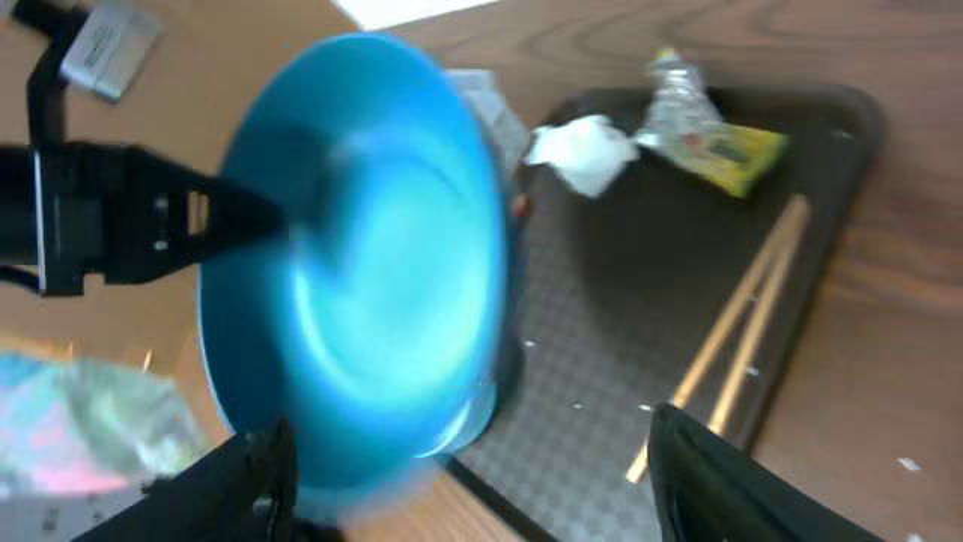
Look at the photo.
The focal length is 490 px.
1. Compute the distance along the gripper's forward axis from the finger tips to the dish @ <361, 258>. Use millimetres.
163 mm
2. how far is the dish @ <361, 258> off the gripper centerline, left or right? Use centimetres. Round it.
6 cm to the left
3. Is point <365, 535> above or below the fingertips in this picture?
below
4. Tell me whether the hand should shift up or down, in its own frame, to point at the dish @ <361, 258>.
down
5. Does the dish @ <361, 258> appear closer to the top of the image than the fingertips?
yes
